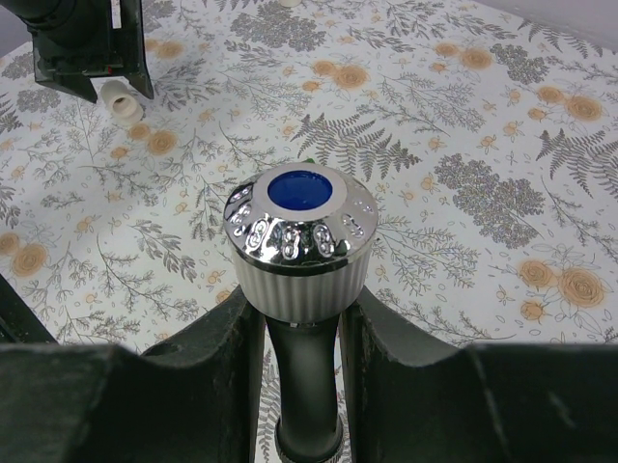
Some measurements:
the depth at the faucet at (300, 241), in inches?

Depth: 3.3 in.

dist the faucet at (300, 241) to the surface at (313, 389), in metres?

Close to 0.058 m.

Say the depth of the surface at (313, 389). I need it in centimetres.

Looks like 11.8 cm.

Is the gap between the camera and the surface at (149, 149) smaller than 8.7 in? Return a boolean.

False

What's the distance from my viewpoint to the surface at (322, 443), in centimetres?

Depth: 12.7 cm.

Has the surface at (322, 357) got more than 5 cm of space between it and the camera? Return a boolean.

True

